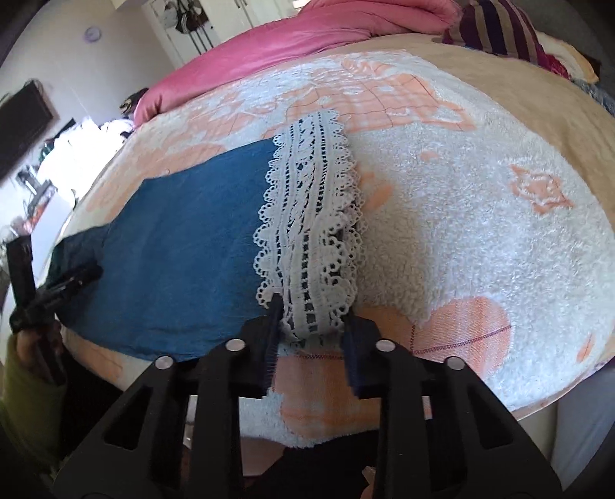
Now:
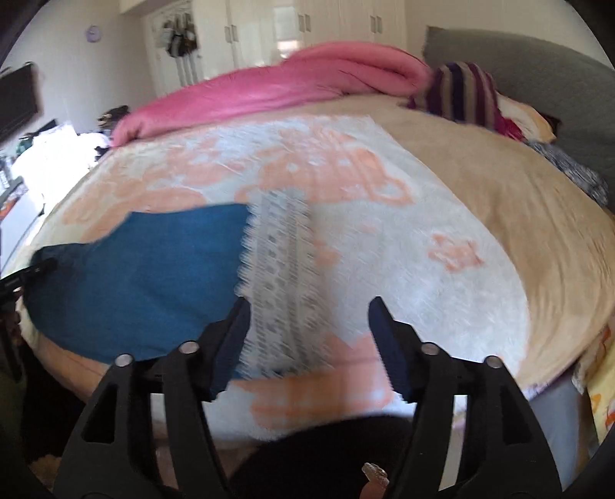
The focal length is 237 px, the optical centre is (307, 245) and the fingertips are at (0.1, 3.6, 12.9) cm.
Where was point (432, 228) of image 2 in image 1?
[506, 156]
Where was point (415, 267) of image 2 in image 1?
[499, 205]
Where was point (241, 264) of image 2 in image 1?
[264, 203]
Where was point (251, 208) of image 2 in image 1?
[274, 140]
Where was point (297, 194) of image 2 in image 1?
[328, 115]
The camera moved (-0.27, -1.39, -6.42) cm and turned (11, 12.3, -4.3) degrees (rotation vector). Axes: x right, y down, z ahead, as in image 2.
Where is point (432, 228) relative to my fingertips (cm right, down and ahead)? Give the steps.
Match in image 1: (506, 156)
Lens distortion: too large to triangulate
Estimated depth ≈ 24.7 cm
Right of the camera ≈ 14.5 cm
Down from the camera ≈ -2.0 cm
From the fingertips = (right, down, depth) - fingertips = (14.5, -2.0, 24.7) - (0.1, 3.6, 12.9) = (14.4, -5.6, 11.8) cm
Would the fingertips close on that exact spot? no
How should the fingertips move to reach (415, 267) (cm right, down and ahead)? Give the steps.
Match in image 1: (499, 205)
Lens distortion: too large to triangulate
Estimated depth ≈ 20.7 cm
Right of the camera ≈ 10.2 cm
Down from the camera ≈ 2.1 cm
From the fingertips = (right, down, depth) - fingertips = (10.2, 2.1, 20.7) - (0.1, 3.6, 12.9) = (10.1, -1.5, 7.8) cm
Would the fingertips close on that exact spot? no
